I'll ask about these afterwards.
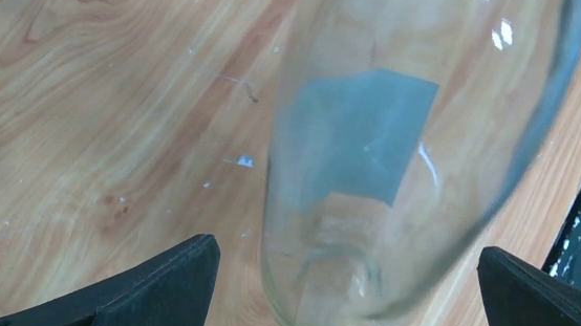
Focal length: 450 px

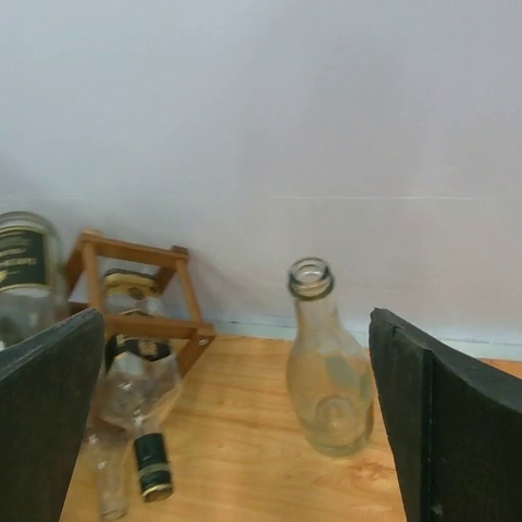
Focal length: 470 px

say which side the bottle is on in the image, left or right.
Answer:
left
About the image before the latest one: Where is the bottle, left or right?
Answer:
right
